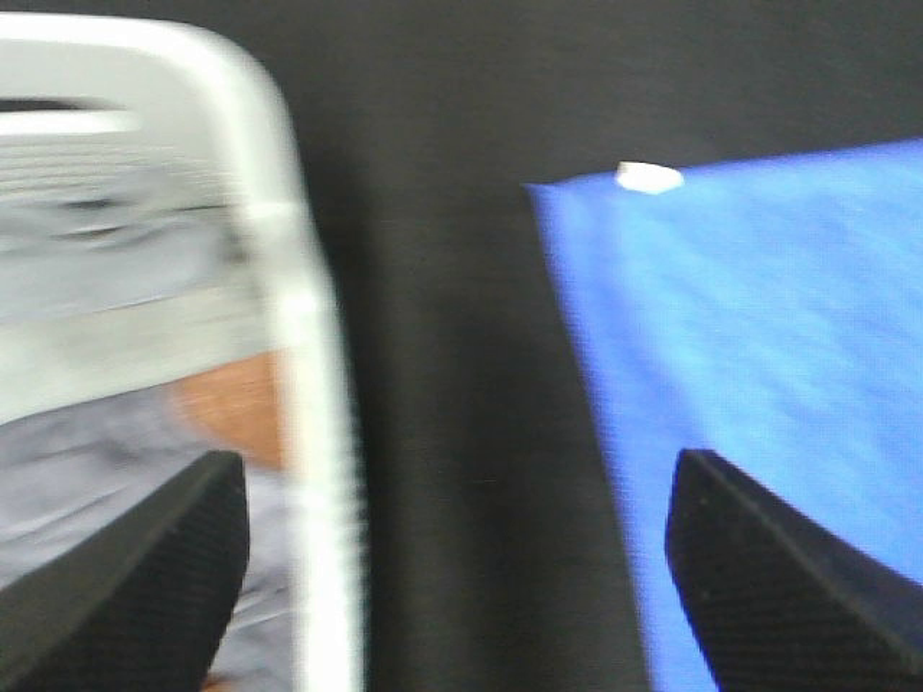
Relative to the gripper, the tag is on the right.
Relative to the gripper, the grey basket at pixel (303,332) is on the left.
